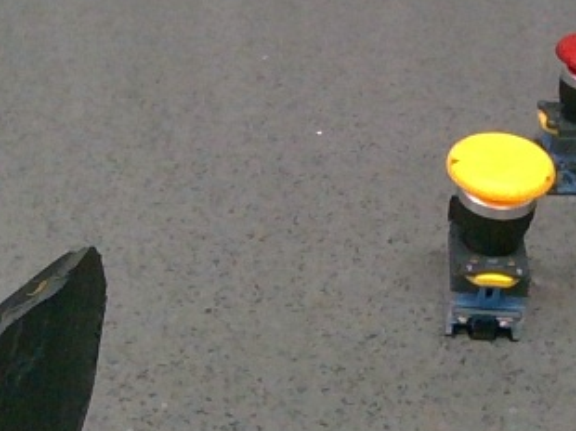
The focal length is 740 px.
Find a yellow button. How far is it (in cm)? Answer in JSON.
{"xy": [498, 168], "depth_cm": 26.7}
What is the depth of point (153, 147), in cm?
41.1
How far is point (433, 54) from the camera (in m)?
0.521
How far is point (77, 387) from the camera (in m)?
0.090
